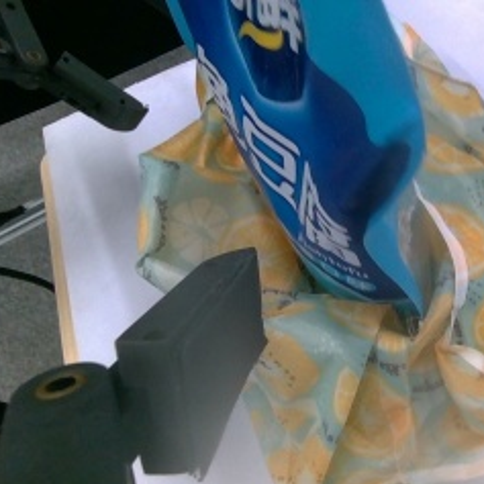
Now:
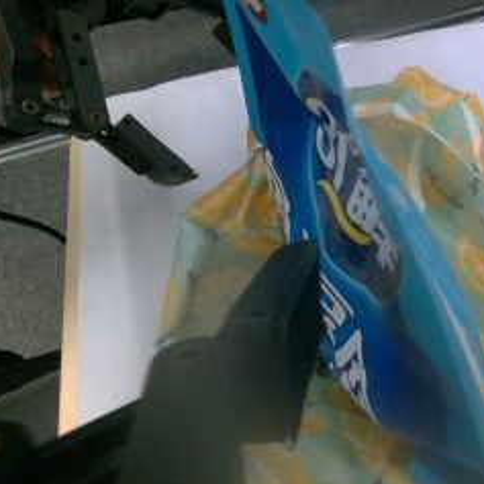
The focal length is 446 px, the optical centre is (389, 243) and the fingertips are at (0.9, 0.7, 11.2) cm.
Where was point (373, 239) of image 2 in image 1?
[284, 30]
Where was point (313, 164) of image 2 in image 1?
[232, 19]
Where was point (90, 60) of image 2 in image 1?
[19, 6]
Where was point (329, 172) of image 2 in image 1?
[243, 12]
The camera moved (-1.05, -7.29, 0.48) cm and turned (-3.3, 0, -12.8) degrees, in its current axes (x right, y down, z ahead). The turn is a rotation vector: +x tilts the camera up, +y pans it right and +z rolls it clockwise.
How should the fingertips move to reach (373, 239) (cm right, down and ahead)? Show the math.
In image 1: (284, 30)
Lens distortion: small
With the camera's turn undone = (284, 30) rotated by (3.3, 0, 12.8) degrees = (335, -21)
Parallax in y = -21 - 239 = -260 px
Pixels from centre = -21 - 243 = -264 px
Depth = (focal length * move down - pixels from centre * move ahead) / parallax = (446 * (-7.29) - (-264) * 0.48) / (-260) = (-3251.34 - (-126.72)) / (-260) = -3124.62 / (-260) = 12.0 cm
Right of the camera = (x - centre x) * depth / focal length = (373 - 389) * 12.0 / 446 = -0.4 cm
Down from the camera = (y - centre y) * depth / focal length = (239 - 243) * 12.0 / 446 = -0.1 cm
From the fingertips = (right, down, depth) - fingertips = (-0.4, -0.1, 12.0) - (0.9, 0.7, 11.2) = (-1.3, -0.8, 0.8) cm
If I closed now, would that point be between the fingertips? maybe
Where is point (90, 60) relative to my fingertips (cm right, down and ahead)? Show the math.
In image 1: (19, 6)
Lens distortion: small
With the camera's turn undone = (19, 6) rotated by (3.3, 0, 12.8) degrees = (72, -108)
Parallax in y = -108 - 60 = -168 px
Pixels from centre = -108 - 243 = -351 px
Depth = (focal length * move down - pixels from centre * move ahead) / parallax = (446 * (-7.29) - (-351) * 0.48) / (-168) = (-3251.34 - (-168.48)) / (-168) = -3082.86 / (-168) = 18.4 cm
Right of the camera ~ -12.5 cm
Down from the camera ~ -7.6 cm
From the fingertips = (right, down, depth) - fingertips = (-12.5, -7.6, 18.4) - (0.9, 0.7, 11.2) = (-13.4, -8.3, 7.2) cm
If I closed now, would that point be between the fingertips? no
